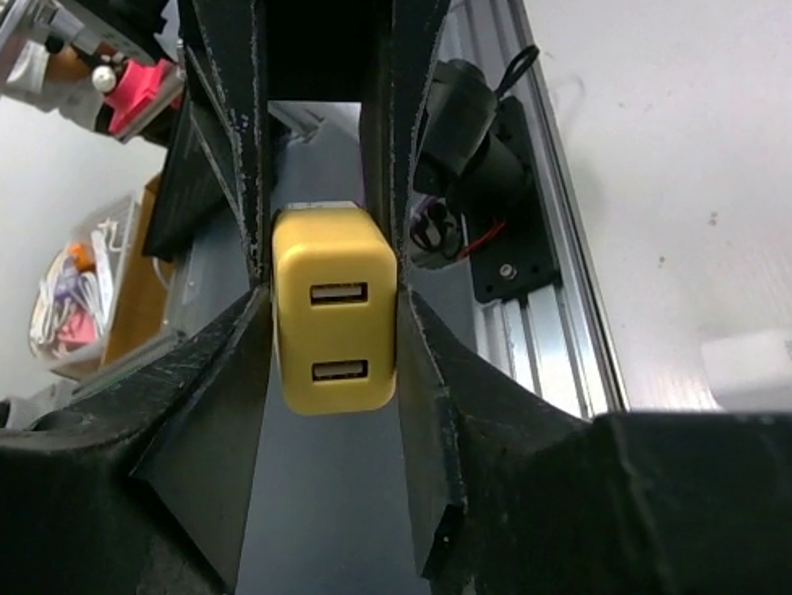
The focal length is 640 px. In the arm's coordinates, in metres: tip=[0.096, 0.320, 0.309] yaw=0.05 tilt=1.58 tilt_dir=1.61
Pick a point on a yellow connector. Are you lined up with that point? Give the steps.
Yellow connector: pixel (332, 256)
Spot straight below the gripper: (331, 299)
Gap right in the picture ≈ 0.013 m
Gap up in the picture ≈ -0.002 m
Picture right, in the arm's axes = (cos(yaw), sin(yaw)) = (cos(0.05), sin(0.05)) = (0.999, 0.050)
Picture up, in the arm's axes = (-sin(yaw), cos(yaw)) = (-0.050, 0.999)
Move = gap right * picture right + gap up * picture up = 0.013 * (0.999, 0.050) + (-0.002) * (-0.050, 0.999) = (0.013, -0.001) m
New position = tip + move = (0.096, 0.320) + (0.013, -0.001) = (0.109, 0.319) m
Length of the move = sqrt(0.013^2 + (-0.001)^2) = 0.013 m
Lined up (within 0.02 m)? 0.013 < 0.02, so yes
